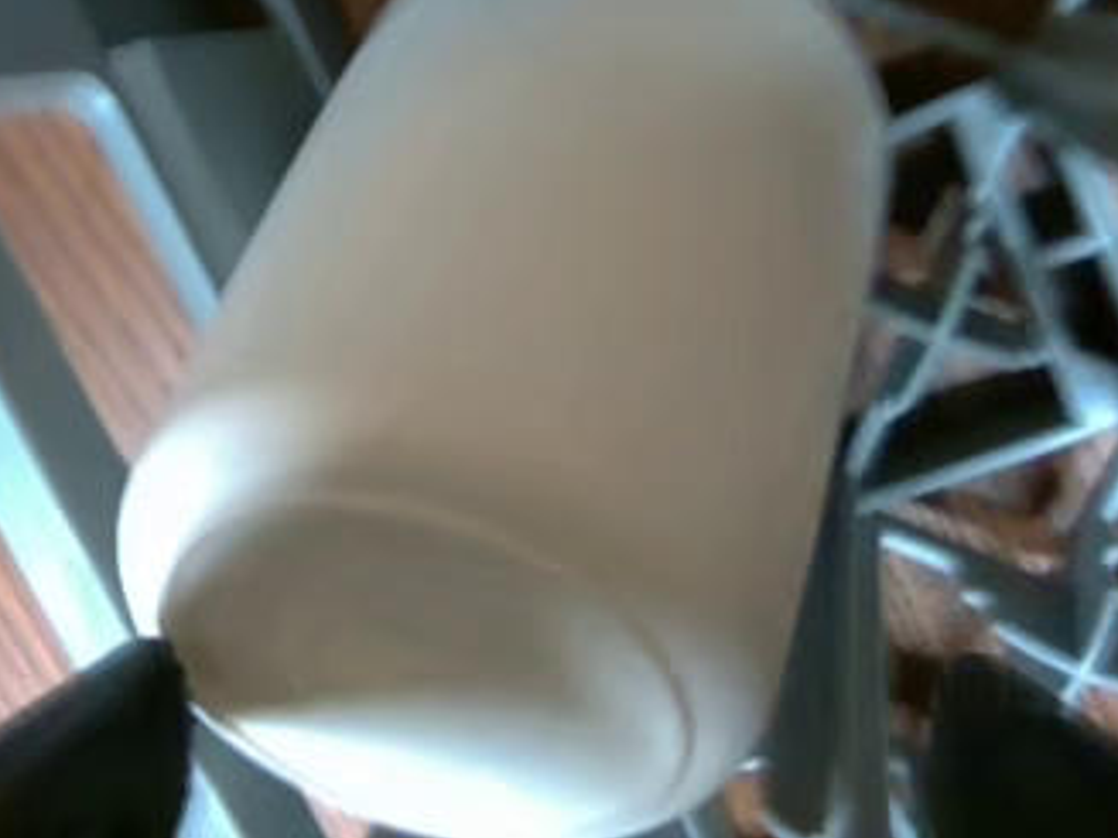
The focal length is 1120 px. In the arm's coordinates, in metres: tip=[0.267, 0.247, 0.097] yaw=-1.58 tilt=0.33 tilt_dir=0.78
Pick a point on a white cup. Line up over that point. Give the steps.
White cup: pixel (473, 504)
Spot straight below the gripper: (553, 701)
Error right in the picture ≈ -0.004 m
Error up in the picture ≈ 0.020 m
Picture right, in the arm's axes = (cos(yaw), sin(yaw)) = (cos(-1.58), sin(-1.58)) = (-0.009, -1.000)
Picture up, in the arm's axes = (-sin(yaw), cos(yaw)) = (1.000, -0.009)
Move = error right * picture right + error up * picture up = -0.004 * (-0.009, -1.000) + 0.020 * (1.000, -0.009) = (0.020, 0.004) m
Goal = tip + move = (0.267, 0.247) + (0.020, 0.004) = (0.287, 0.251) m
Distance to move = sqrt(0.020^2 + 0.004^2) = 0.02040 m
Lined up already (within 0.02 m)? 0.02040 >= 0.02, so no
